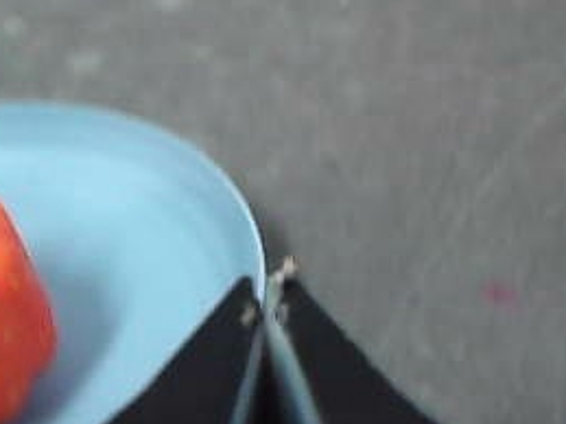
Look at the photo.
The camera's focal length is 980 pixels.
Query: Tell me the distance from the viewpoint to the point at <22, 195>. No need to be exact.
Result: Roughly 35 cm.
Query: What's the distance between the point at <366, 307> and the point at <313, 29>? No need to be exact.
Result: Roughly 17 cm.
Query: Tell me which of the point at <167, 263> and the point at <226, 88> is more distant from the lens.
Result: The point at <226, 88>.
Query: Say the depth of the point at <366, 307>. No need to be exact.
Result: Roughly 30 cm.
Query: Compute the depth of the point at <313, 29> in camera coordinates. No need to be exact.
Result: Roughly 43 cm.
Query: Distance from the point at <274, 210> to the point at <22, 195>? No need to be exact.
Result: Roughly 9 cm.
Query: Looking at this photo, what's the depth of the point at <368, 250>? No need to be exact.
Result: Roughly 32 cm.
